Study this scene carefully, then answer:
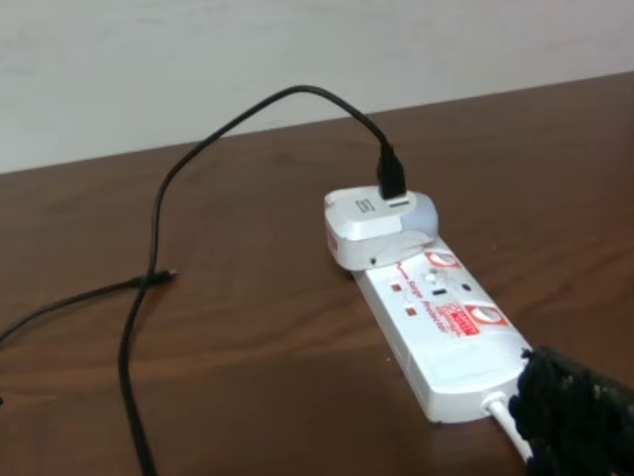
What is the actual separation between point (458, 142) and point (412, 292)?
267mm

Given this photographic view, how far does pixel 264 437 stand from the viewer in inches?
11.05

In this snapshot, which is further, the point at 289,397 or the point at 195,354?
the point at 195,354

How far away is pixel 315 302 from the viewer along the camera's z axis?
1.202 ft

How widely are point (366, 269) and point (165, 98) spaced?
32.8 cm

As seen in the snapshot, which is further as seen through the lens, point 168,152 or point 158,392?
point 168,152

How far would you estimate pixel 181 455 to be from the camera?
272 millimetres

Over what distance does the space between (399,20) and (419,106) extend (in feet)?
0.337

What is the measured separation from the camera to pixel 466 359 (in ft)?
0.947

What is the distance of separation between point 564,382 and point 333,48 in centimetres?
53.3

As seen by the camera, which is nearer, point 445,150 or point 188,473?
point 188,473

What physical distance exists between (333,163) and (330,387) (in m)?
0.273

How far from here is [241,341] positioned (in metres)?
0.337

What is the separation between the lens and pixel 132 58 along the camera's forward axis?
1.717ft

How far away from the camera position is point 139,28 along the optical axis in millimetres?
509

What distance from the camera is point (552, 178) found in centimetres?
48.5

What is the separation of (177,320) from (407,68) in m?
0.402

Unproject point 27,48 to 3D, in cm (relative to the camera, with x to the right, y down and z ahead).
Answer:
(-28.9, -19.0, 49.0)

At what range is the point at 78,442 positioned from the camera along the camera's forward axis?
0.278 meters

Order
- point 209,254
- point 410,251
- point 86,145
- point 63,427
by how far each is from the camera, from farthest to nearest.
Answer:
point 86,145, point 209,254, point 410,251, point 63,427

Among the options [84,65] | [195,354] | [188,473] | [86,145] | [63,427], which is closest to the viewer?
[188,473]

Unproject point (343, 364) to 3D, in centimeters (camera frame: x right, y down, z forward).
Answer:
(1.4, 7.4, 32.0)

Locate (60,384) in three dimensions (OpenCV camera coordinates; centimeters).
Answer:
(-15.7, 9.0, 31.0)
